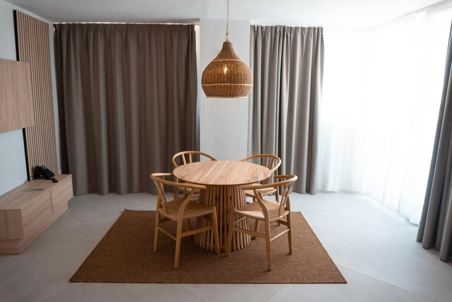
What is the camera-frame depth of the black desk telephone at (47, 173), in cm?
402.0
